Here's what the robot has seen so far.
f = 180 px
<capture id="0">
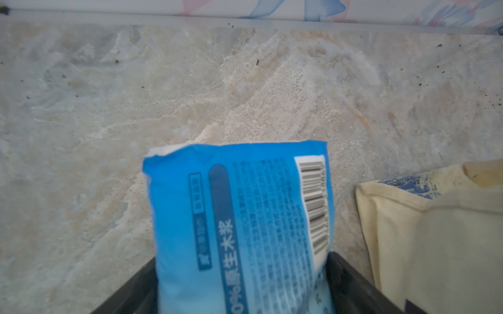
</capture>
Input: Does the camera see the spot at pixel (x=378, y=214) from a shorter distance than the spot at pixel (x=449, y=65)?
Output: Yes.
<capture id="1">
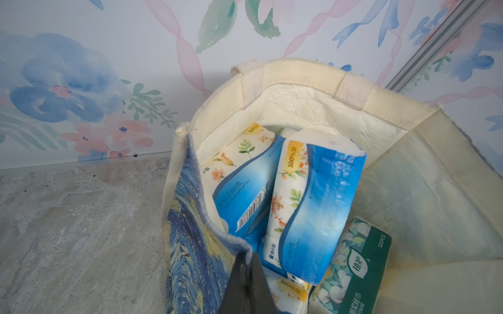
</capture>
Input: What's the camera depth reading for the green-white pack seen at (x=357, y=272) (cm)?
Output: Depth: 21.9 centimetres.
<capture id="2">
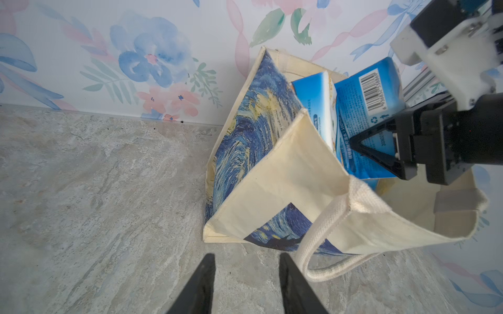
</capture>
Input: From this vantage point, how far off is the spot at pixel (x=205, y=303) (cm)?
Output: The spot at pixel (x=205, y=303) sits about 7.3 centimetres away.
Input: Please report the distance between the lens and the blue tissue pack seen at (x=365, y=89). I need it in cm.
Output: Estimated at 22.3 centimetres.
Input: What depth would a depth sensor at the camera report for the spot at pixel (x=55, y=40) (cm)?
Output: About 31.3 centimetres from the camera.
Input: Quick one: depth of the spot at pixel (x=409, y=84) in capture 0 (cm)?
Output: About 20.5 centimetres from the camera.
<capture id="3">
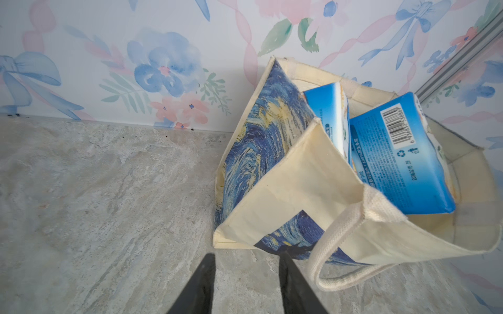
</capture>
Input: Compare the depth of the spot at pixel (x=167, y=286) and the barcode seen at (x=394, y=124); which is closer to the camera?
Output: The barcode seen at (x=394, y=124) is closest.
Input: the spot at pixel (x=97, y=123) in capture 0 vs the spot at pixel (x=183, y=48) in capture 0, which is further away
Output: I think the spot at pixel (x=183, y=48) in capture 0.
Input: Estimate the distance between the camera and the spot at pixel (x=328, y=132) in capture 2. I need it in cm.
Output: That's 18.4 centimetres.
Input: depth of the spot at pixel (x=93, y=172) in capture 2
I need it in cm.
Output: It's roughly 33.6 centimetres from the lens.
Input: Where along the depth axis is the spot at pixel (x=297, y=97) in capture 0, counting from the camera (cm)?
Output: 16.7 centimetres, roughly.
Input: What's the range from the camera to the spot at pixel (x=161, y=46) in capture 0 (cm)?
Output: About 14.2 centimetres.
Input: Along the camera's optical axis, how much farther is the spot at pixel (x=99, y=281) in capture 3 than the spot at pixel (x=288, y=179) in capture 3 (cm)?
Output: My estimate is 10.2 centimetres.
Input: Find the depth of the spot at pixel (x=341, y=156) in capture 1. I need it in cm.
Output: 16.2 centimetres, roughly.
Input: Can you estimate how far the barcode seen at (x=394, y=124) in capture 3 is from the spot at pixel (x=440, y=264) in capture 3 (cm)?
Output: Roughly 54.9 centimetres in a straight line.
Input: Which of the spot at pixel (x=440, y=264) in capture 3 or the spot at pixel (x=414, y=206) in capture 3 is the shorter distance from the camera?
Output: The spot at pixel (x=414, y=206) in capture 3 is closer.
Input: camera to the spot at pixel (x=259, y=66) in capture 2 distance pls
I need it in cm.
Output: About 22.2 centimetres.
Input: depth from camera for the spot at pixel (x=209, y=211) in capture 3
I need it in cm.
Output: It's 37.7 centimetres away.
